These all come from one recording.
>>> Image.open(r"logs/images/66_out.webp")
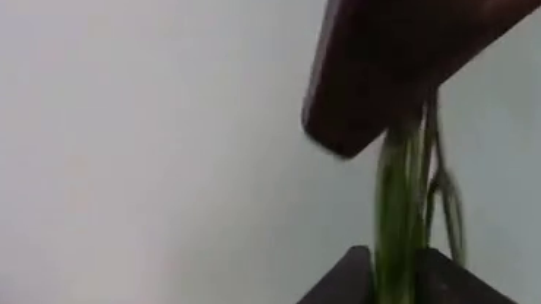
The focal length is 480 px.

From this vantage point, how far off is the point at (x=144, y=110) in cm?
28.6 centimetres.
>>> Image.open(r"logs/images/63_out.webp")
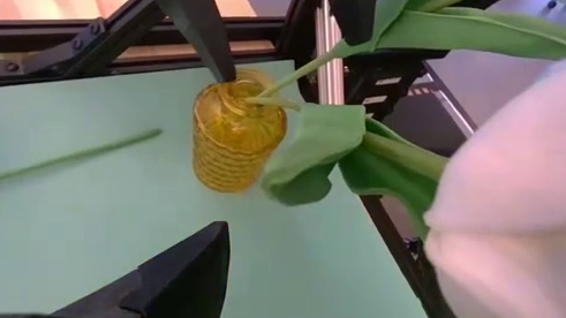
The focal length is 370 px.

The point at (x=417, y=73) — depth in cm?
55.6 centimetres.
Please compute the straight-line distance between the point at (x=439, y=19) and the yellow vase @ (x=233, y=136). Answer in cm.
16.7 centimetres.
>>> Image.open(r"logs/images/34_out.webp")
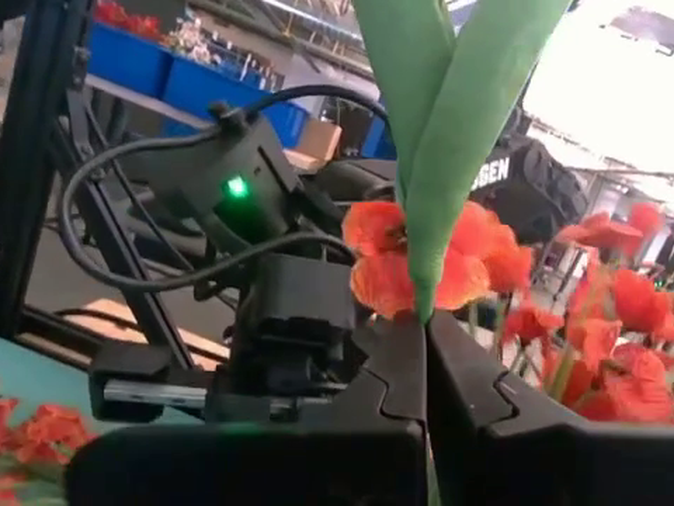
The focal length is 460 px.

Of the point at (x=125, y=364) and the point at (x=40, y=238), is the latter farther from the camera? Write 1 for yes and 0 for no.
1
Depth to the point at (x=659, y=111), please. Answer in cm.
362.7 centimetres.
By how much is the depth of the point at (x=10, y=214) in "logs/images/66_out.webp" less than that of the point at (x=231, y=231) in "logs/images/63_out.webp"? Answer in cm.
4.2 centimetres.
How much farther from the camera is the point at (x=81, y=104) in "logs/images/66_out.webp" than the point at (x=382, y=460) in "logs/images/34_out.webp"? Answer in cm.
25.0 centimetres.
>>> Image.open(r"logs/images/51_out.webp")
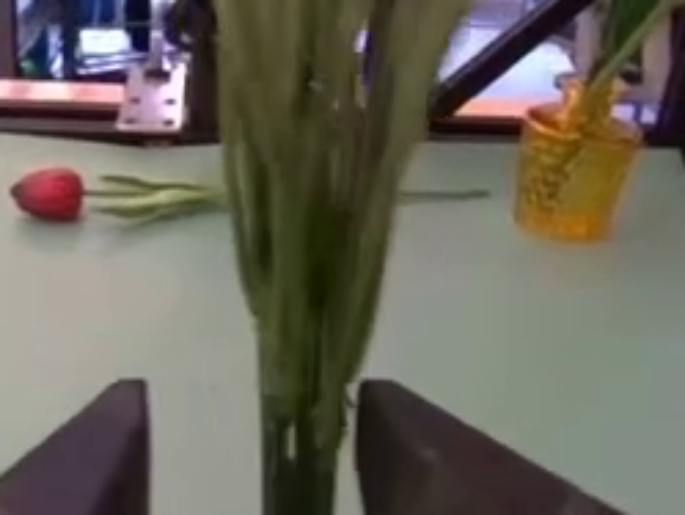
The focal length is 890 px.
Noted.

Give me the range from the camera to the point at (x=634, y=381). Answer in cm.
48.3 centimetres.
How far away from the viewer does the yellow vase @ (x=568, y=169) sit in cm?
60.6 centimetres.
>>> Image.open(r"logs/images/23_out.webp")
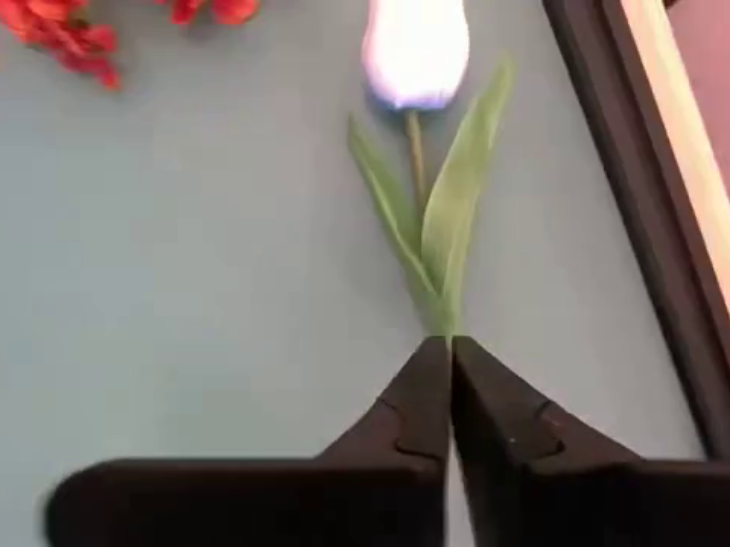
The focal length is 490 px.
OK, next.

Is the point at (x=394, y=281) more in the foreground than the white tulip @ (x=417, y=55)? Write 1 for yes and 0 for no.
0
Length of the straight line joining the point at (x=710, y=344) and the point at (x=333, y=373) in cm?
14.3 centimetres.
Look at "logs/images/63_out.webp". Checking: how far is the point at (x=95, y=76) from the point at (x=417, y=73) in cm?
43.1 centimetres.
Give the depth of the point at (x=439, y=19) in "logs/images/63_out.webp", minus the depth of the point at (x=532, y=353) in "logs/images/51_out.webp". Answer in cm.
-35.1 centimetres.
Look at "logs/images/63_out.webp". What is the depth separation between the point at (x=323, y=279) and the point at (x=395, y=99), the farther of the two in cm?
28.3 centimetres.
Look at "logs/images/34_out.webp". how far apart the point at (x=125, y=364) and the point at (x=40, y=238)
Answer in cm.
30.1 centimetres.
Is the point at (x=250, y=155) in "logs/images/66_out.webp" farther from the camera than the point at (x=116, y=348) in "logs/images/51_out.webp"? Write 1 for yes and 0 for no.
0
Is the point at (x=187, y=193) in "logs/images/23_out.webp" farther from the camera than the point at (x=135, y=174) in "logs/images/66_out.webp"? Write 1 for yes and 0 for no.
0
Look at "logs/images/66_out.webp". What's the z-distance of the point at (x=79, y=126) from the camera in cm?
28.1 centimetres.
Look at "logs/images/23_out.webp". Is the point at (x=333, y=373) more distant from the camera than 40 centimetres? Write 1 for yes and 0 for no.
0
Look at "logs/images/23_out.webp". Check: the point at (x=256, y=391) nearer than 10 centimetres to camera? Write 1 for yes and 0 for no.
0
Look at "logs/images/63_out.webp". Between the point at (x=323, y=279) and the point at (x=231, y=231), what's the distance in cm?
8.8 centimetres.
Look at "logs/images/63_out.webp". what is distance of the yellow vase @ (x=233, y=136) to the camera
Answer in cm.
27.4 centimetres.
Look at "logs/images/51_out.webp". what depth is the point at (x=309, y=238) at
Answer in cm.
10.6 centimetres.
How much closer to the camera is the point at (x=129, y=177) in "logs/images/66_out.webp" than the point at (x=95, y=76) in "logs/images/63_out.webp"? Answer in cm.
6.2 centimetres.
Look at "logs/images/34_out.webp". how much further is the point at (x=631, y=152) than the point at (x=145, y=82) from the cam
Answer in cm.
173.9 centimetres.
